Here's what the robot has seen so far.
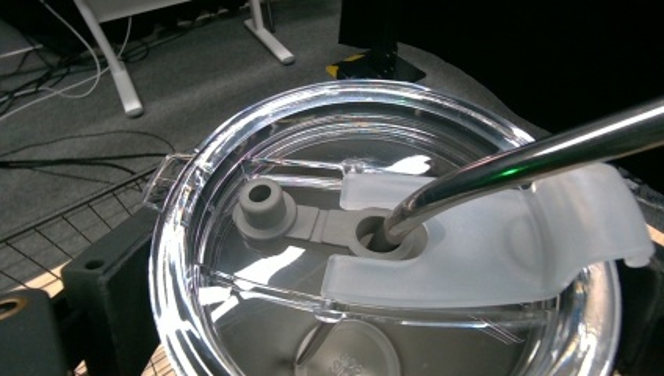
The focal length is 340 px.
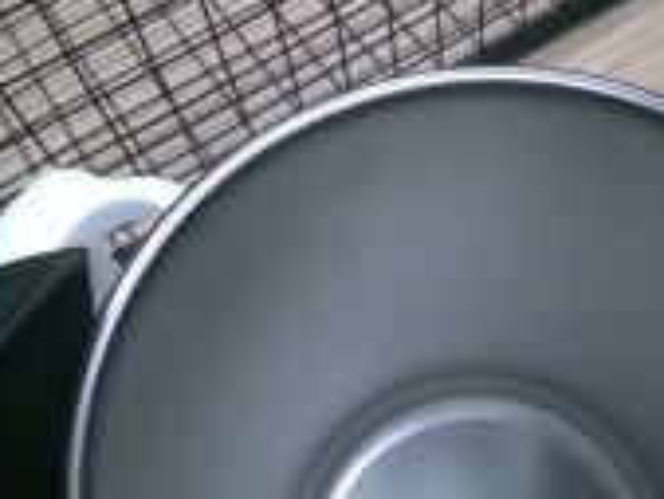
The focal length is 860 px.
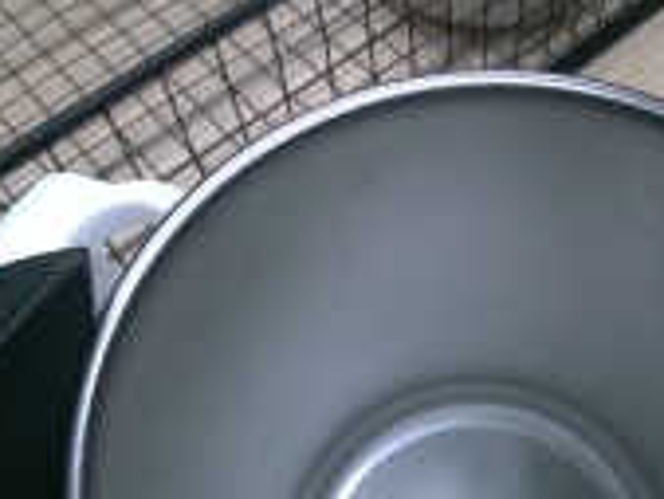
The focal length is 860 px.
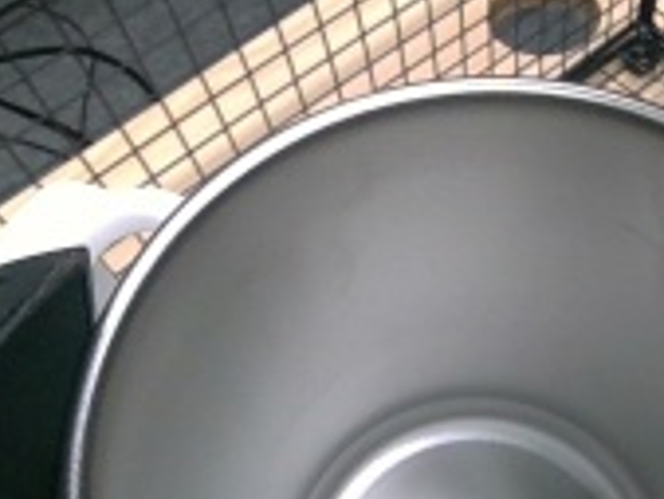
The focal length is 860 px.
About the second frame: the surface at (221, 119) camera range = 0.8 ft.
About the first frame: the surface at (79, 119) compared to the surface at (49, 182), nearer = The surface at (49, 182).
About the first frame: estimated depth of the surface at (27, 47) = 5.6 ft.
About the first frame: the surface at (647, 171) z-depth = 3.7 ft.
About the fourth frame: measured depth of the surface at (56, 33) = 4.6 ft.
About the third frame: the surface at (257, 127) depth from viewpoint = 1.0 ft.
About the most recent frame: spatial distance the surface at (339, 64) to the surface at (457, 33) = 0.2 ft.
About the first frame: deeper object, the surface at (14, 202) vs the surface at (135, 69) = The surface at (135, 69).
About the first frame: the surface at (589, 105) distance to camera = 3.7 ft.
